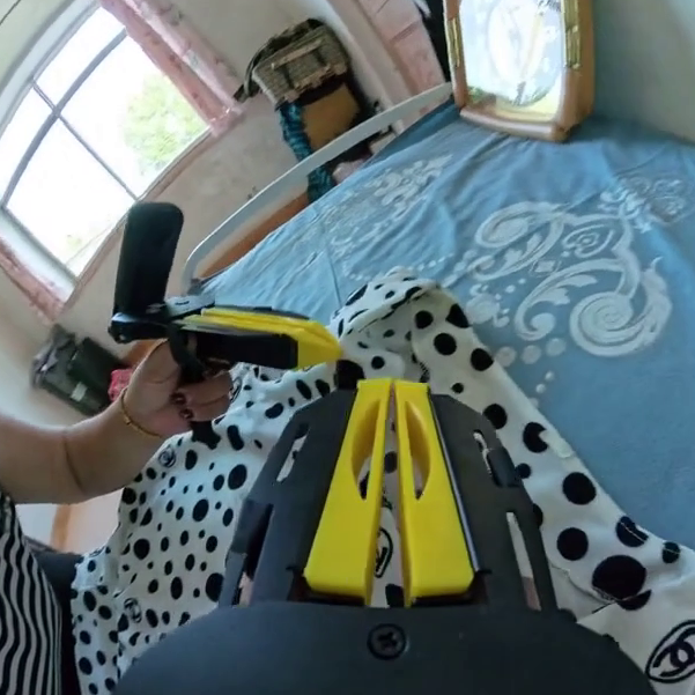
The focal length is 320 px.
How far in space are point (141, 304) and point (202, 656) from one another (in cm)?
25.7

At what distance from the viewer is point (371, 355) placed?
0.301m

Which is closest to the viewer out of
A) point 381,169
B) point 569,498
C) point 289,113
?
point 569,498

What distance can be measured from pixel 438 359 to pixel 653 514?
204 millimetres

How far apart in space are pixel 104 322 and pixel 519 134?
4.303 meters

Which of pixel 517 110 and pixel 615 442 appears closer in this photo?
pixel 615 442

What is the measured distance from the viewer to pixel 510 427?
0.672 ft

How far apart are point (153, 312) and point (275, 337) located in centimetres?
11.1

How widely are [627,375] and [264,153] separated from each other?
3.197 m

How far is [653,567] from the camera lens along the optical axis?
0.091m

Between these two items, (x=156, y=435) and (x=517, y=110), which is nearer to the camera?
(x=156, y=435)

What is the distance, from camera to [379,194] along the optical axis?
613mm

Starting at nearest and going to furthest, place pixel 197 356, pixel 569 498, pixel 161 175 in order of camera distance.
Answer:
pixel 569 498
pixel 197 356
pixel 161 175

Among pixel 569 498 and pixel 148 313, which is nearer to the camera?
pixel 569 498

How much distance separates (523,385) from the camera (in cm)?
22.1

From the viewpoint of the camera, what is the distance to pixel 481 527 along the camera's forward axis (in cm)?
6.0

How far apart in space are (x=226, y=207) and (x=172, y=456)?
3052 millimetres

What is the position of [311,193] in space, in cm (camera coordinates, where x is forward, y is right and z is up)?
(273.9, -34.0, 136.6)

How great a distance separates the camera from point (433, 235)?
16.45 inches

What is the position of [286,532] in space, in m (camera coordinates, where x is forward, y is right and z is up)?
(0.064, -0.015, -0.040)

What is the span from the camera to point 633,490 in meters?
0.131

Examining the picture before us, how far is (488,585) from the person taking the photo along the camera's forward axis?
0.048 meters

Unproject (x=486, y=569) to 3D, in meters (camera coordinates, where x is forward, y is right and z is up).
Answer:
(0.052, 0.028, -0.045)
